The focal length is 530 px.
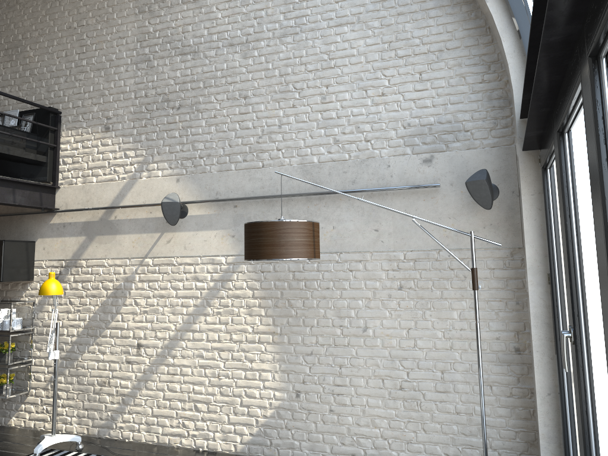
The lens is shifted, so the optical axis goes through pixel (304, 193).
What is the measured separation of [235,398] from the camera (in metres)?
4.63

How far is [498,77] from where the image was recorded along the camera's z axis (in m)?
4.16

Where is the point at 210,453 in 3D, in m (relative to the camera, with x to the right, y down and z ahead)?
(-0.82, 2.28, 4.62)

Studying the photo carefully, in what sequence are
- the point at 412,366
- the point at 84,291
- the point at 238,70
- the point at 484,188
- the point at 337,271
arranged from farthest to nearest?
the point at 84,291 → the point at 238,70 → the point at 337,271 → the point at 412,366 → the point at 484,188

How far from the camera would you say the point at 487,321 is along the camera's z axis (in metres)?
3.99

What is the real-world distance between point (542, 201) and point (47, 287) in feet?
13.3

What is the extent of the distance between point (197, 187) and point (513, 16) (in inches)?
121

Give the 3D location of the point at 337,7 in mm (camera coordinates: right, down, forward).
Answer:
(302, -1678, 4729)

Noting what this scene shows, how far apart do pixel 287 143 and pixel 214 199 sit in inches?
34.0

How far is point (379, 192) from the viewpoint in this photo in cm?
439

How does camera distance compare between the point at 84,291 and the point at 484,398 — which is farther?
the point at 84,291

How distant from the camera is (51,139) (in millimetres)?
5656

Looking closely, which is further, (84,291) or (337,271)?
(84,291)

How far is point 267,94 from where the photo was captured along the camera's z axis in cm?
489

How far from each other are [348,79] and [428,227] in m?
1.47

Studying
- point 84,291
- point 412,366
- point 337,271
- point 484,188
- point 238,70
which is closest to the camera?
point 484,188

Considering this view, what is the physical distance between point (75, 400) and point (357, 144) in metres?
3.76

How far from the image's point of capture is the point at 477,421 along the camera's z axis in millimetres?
3924

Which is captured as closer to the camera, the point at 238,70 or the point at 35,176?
the point at 238,70

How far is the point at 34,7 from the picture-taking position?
6.09m

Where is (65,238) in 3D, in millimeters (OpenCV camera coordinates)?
(-2514, 469, 5527)

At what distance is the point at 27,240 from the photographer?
5709 mm

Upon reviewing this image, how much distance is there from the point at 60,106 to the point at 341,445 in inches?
176
